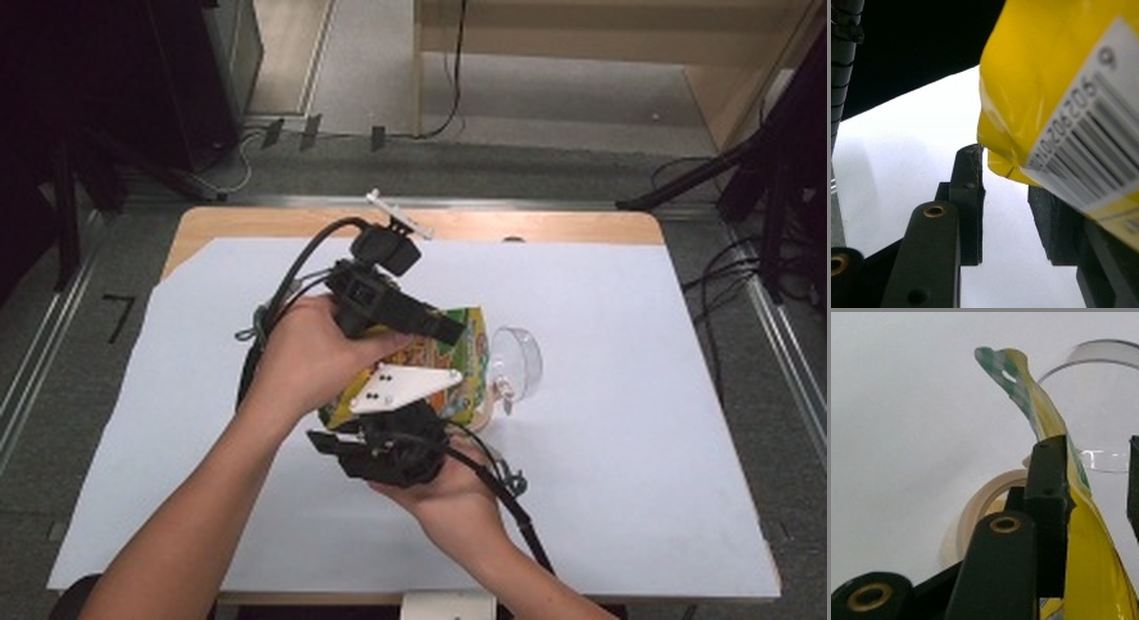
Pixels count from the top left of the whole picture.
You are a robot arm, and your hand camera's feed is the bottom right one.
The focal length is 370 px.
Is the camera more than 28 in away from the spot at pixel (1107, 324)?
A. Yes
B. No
B. No
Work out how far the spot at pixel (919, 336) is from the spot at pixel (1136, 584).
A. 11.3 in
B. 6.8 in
A. 11.3 in
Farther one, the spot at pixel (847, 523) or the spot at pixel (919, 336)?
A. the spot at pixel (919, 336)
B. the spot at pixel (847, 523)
A. the spot at pixel (919, 336)
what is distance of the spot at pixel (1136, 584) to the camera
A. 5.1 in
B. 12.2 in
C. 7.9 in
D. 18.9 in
B. 12.2 in
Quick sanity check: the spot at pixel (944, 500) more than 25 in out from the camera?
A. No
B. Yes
A. No
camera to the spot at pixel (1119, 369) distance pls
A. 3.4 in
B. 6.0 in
B. 6.0 in
